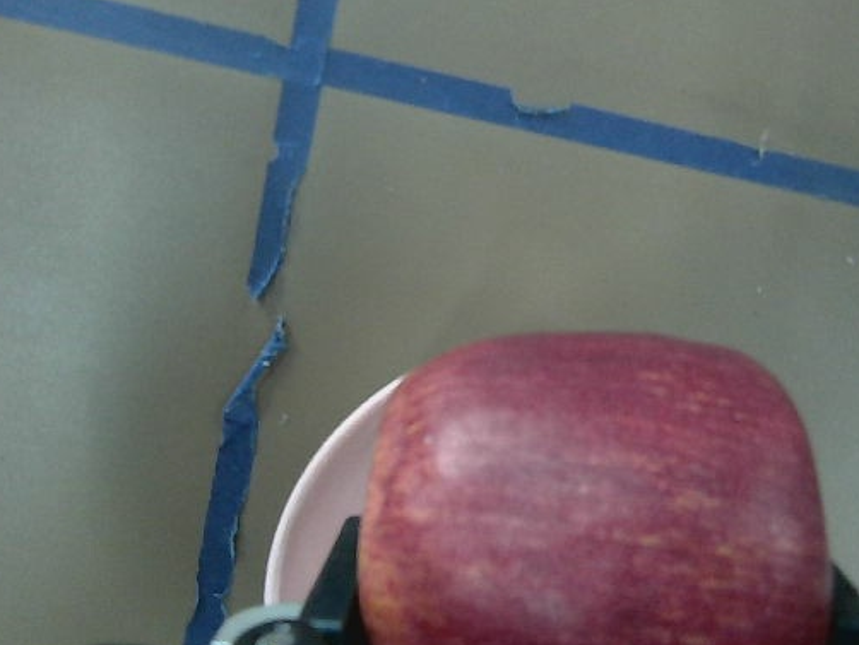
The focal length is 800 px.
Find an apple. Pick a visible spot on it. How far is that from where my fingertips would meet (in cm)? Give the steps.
Where the fingertips would meet: pixel (568, 557), depth: about 15.9 cm
Apple: pixel (596, 563), depth: about 10.8 cm
Ahead = object depth - fingertip depth = 10.8 - 15.9 = -5.1 cm
Right of the fingertips: about 0.0 cm
Down from the fingertips: about -1.2 cm
Straight-line distance = sqrt(ahead^2 + right^2 + down^2) = sqrt((-5.1)^2 + 0.0^2 + (-1.2)^2) = 5.2 cm
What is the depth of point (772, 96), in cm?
22.2
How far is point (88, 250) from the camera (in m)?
0.210
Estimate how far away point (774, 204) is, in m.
0.227
